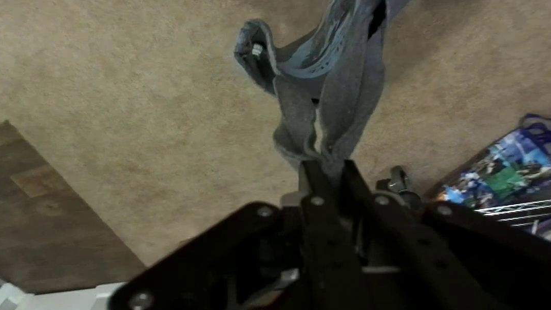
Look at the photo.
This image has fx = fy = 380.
Input: Estimate depth: the surface at (x=71, y=75). Answer in m.
Output: 1.38 meters.
Input: Estimate depth: the surface at (x=76, y=73). Answer in m.
Output: 1.37 meters.
Input: Estimate depth: the surface at (x=57, y=242). Answer in m.
Output: 2.17 meters.
Input: Estimate depth: the surface at (x=473, y=299). Answer in m.
Output: 0.08 meters.
Input: Estimate depth: the surface at (x=223, y=6). Answer in m.
Output: 1.13 meters.
Input: Estimate depth: the surface at (x=153, y=227). Answer in m.
Output: 1.89 meters.
Input: distance from camera to the surface at (x=13, y=16)? Answer in m.
Output: 1.26 meters.
